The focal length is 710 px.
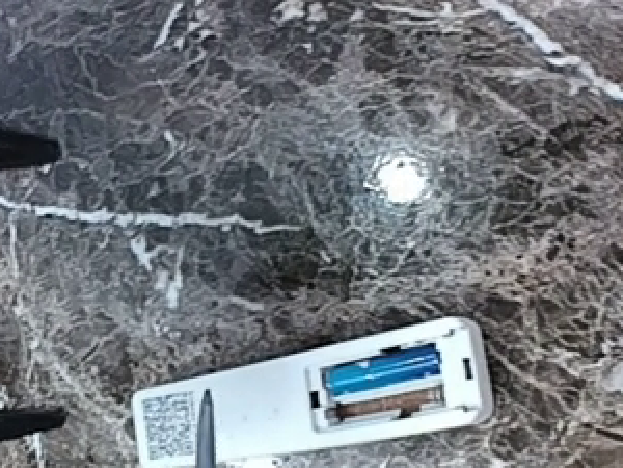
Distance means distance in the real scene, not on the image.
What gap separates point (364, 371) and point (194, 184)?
127 millimetres

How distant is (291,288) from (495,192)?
89mm

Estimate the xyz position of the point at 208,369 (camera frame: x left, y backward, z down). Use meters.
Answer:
(0.044, -0.298, 0.057)

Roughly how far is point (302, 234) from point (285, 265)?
0.56 inches

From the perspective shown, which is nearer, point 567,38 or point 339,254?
point 567,38

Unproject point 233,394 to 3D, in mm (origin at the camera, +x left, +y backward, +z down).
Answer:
(29, -263, 60)

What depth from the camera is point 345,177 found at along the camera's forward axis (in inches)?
10.97

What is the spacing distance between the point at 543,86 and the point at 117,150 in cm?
20.9

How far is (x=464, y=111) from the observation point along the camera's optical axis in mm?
257

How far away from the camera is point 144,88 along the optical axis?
13.61 inches

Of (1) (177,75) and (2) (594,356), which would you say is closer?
(2) (594,356)

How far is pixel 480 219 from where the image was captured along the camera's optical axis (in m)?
0.248

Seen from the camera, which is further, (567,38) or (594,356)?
(567,38)

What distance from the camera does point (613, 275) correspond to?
22.0cm

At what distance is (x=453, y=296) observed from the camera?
0.814ft

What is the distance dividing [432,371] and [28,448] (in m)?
0.241

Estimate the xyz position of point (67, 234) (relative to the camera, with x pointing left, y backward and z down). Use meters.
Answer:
(0.128, -0.361, -0.001)

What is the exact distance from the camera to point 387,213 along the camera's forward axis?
0.877 feet

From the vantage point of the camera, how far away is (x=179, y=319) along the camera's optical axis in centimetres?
31.1

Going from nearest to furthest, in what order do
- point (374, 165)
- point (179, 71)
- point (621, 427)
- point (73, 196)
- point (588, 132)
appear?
point (621, 427)
point (588, 132)
point (374, 165)
point (179, 71)
point (73, 196)

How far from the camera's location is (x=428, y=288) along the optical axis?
0.831ft

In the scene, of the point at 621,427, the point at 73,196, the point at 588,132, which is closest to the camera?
the point at 621,427

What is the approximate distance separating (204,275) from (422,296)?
10.2 cm
